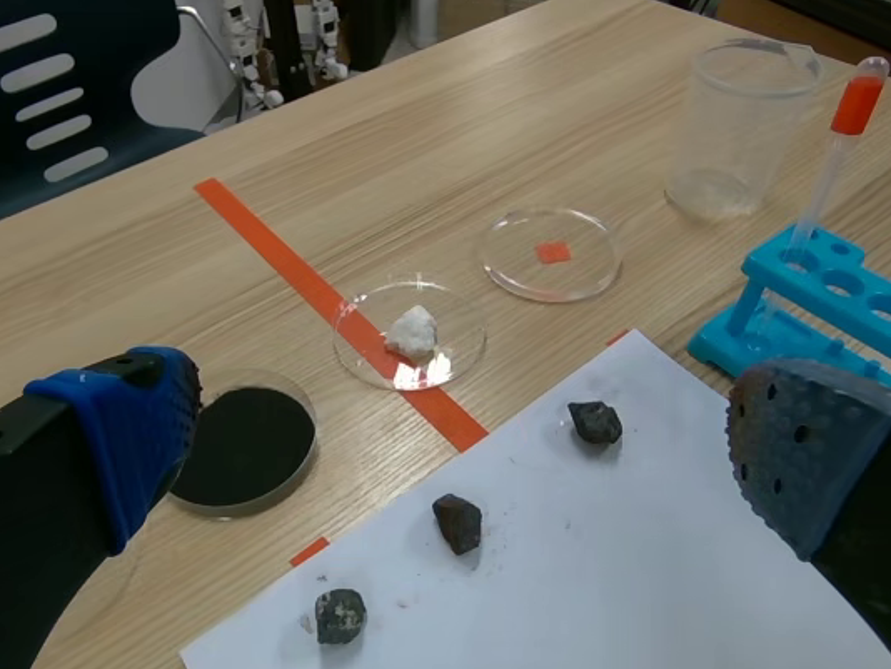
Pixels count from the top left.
Question: To grasp the small dark lumpy rock at (x=456, y=514), what opening width is needed? Use a full sentence.
Answer: For the small dark lumpy rock at (x=456, y=514), the width is 2.0 cm.

Question: Give me the range from the camera to the small dark lumpy rock at (x=456, y=514). Use a full sentence.
Answer: The depth of the small dark lumpy rock at (x=456, y=514) is 29.5 cm.

Question: Please give distance of the white paper sheet at (x=629, y=621) from the small dark lumpy rock at (x=456, y=514). Use a full sentence.
Answer: The estimated distance from the small dark lumpy rock at (x=456, y=514) to the white paper sheet at (x=629, y=621) is 8.6 cm.

